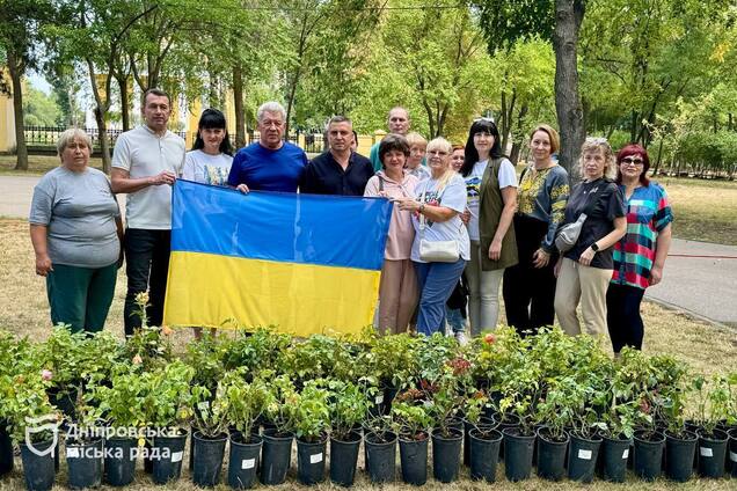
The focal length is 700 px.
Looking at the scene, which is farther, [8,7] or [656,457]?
[8,7]

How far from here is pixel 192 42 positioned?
976 inches

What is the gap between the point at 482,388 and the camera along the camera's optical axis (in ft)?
14.9

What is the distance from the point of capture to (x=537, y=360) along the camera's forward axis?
4496 mm

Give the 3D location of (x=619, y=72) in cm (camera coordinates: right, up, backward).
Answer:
(1020, 704, -2839)

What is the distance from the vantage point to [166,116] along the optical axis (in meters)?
5.45

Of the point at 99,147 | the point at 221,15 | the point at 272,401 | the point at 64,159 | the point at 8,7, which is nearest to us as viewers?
the point at 272,401

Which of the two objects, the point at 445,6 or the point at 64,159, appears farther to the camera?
the point at 445,6

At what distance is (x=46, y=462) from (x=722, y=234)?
54.8 feet

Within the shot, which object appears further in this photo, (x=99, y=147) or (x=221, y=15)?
(x=99, y=147)

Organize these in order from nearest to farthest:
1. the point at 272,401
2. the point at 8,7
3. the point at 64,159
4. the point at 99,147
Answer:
1. the point at 272,401
2. the point at 64,159
3. the point at 8,7
4. the point at 99,147

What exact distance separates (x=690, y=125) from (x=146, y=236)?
86.0 ft

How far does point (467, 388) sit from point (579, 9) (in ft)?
26.7

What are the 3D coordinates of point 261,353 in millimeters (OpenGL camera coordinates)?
(-693, -700, -4512)

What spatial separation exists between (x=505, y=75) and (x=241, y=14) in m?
12.2

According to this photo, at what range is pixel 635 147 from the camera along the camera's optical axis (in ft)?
17.8

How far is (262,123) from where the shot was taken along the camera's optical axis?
545cm

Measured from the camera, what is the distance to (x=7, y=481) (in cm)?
369

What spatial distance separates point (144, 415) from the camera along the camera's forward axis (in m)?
3.57

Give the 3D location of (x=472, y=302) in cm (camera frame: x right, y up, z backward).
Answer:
(89, -49, -597)

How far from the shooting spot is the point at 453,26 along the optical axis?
3114 centimetres

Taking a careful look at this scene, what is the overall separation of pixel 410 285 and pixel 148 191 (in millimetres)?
2211

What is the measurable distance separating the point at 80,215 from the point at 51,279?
0.53m
